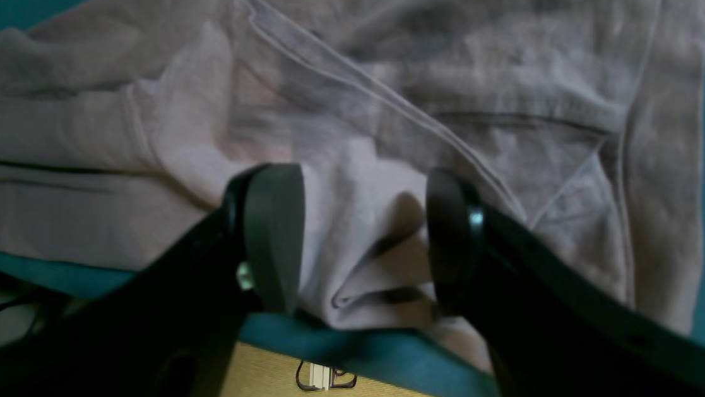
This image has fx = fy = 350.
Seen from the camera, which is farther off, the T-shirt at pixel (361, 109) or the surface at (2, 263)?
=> the surface at (2, 263)
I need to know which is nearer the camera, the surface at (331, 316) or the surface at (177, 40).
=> the surface at (331, 316)
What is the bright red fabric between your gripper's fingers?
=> The fabric is grey, not bright red.
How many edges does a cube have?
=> Twelve edges
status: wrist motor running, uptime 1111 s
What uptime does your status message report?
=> The reported uptime is 1111 s.
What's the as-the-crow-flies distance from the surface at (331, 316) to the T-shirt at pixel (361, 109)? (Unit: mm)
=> approximately 82 millimetres
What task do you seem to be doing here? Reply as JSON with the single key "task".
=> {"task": "handling or folding a piece of cloth"}
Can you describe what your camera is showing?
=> Two dark gripper fingers are positioned over a crumpled grey piece of fabric with visible seams, lying on a teal surface, with a strip of light wood-coloured surface and a bit of cable at the bottom.
